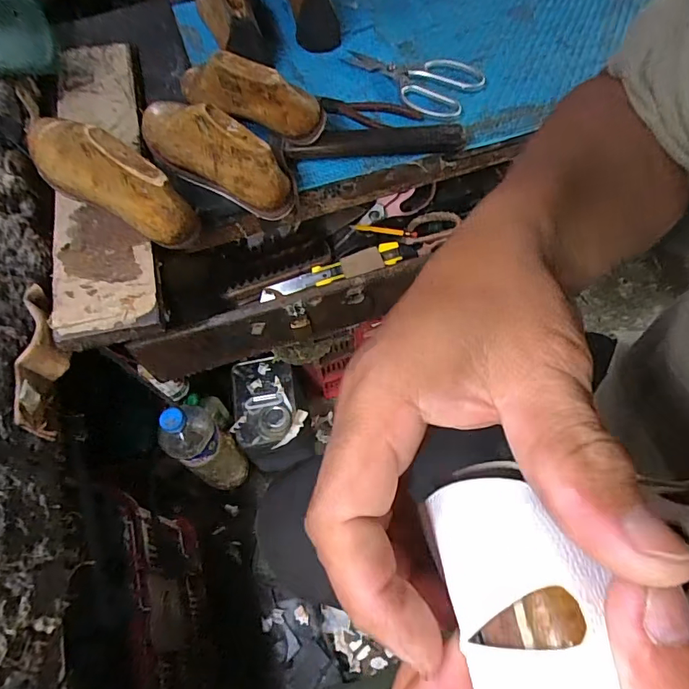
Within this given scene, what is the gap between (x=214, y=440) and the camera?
2.202ft

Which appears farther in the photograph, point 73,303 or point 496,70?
point 496,70

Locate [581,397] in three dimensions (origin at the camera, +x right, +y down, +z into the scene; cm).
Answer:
(6.6, 1.5, 12.8)

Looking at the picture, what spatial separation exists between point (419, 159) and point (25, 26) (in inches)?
18.86

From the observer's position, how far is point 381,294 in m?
0.583

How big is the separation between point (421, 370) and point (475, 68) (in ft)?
2.148

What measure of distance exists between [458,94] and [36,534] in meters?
0.674

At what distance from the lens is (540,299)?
0.150 metres

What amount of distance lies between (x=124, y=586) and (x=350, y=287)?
1.556 feet

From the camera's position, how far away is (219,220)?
1.819 feet

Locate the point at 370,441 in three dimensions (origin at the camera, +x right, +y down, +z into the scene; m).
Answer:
(0.008, 0.029, 0.139)

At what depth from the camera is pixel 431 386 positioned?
0.143 metres

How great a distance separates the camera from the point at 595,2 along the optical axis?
0.716 m

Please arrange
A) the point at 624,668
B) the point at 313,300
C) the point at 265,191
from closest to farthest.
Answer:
the point at 624,668
the point at 265,191
the point at 313,300

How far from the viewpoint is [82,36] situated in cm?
75.0

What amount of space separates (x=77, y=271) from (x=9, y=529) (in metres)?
0.247

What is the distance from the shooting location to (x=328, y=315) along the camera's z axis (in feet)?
1.930

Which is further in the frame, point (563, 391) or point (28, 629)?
point (28, 629)

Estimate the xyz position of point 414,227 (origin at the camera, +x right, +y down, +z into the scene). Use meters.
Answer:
(0.100, -0.167, 0.661)

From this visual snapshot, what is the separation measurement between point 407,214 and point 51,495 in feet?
1.879

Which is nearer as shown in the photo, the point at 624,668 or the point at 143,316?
the point at 624,668

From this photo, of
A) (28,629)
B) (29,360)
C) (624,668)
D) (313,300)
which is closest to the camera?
(624,668)

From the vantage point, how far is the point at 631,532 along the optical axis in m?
0.104
